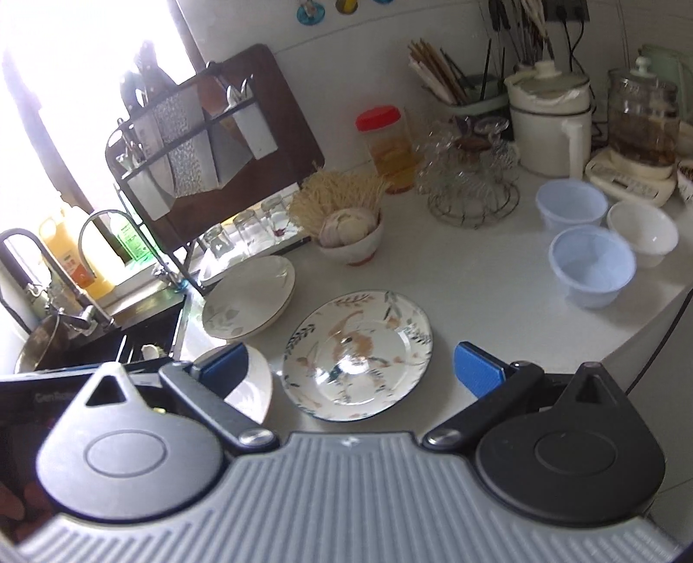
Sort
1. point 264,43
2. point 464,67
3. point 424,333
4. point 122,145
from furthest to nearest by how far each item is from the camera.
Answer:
point 464,67 → point 264,43 → point 122,145 → point 424,333

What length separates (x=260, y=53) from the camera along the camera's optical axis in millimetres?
507

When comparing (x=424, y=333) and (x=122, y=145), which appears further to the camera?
(x=122, y=145)

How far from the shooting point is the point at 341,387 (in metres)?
0.36

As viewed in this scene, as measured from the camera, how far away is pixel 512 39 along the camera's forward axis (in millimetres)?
531

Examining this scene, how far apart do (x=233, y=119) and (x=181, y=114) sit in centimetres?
9.1

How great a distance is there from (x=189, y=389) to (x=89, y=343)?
96.8cm

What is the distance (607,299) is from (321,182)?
0.45m

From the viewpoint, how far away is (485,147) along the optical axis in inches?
16.27

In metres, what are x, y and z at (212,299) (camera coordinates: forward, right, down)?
(0.540, -0.252, 0.063)

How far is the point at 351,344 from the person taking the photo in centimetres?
40.1

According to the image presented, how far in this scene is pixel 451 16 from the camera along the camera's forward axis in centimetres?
52.8

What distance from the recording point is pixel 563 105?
1.341ft

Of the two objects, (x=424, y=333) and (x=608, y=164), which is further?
(x=608, y=164)

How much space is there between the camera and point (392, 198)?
0.65 metres

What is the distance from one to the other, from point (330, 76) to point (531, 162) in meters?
0.44

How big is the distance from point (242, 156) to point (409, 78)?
0.39m

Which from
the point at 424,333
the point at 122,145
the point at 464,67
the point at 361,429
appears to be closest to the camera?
the point at 361,429

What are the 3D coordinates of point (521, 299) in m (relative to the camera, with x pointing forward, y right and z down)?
(0.364, 0.215, 0.044)

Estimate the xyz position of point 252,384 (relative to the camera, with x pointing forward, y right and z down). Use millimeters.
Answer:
(402, -136, 164)

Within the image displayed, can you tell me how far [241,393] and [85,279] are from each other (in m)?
0.67

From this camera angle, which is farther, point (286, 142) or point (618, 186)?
point (286, 142)

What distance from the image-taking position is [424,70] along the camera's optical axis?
0.51 metres
